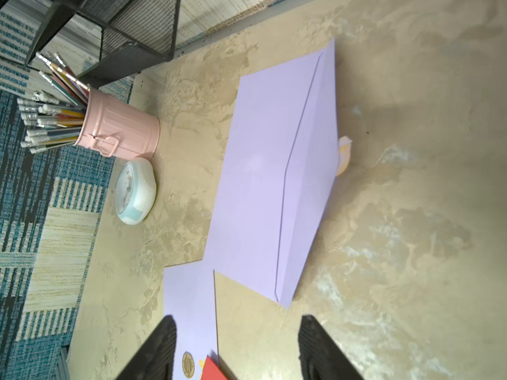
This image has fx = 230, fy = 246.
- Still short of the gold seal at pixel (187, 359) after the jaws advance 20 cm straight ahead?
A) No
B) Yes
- A
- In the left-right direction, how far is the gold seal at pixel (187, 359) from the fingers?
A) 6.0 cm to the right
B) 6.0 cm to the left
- B
